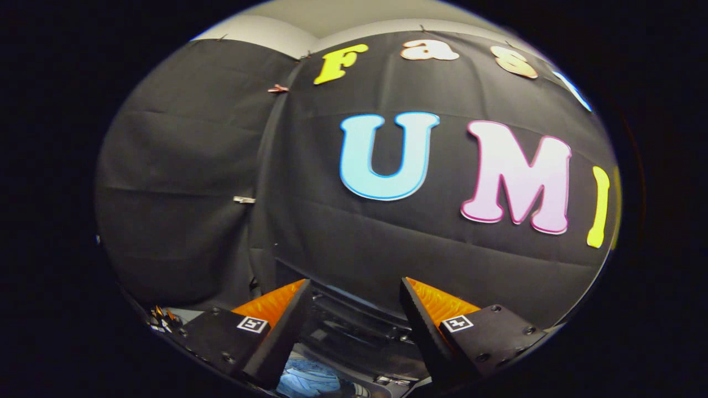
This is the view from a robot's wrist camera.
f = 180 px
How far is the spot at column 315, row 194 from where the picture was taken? Roughly 658 millimeters
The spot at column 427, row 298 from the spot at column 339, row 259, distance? Roughly 519 millimeters
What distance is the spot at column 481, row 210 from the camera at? Roughly 379 millimeters
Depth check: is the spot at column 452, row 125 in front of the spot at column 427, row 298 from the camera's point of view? No
